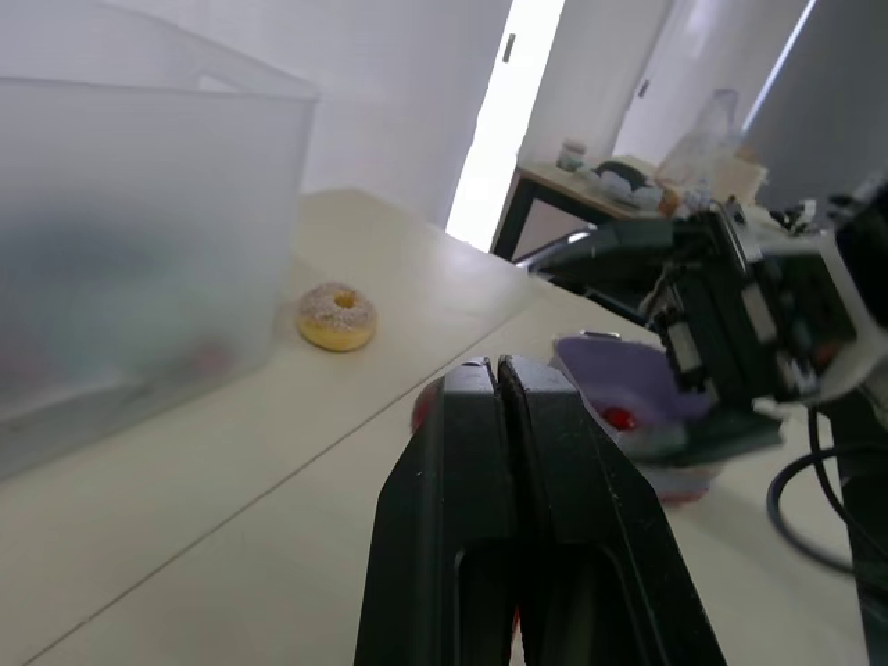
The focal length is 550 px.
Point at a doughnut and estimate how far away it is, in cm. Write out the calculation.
Location: (337, 319)
Endpoints: (297, 317), (376, 317)
Span in the image = 376 - 297 = 79 px
Actual span ≈ 7.3 cm
Depth = focal length × actual span / span in the image = 550 × 7.3 / 79 = 50.8 cm
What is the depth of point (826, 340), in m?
0.173
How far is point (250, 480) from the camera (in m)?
0.357
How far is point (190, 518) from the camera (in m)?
0.321
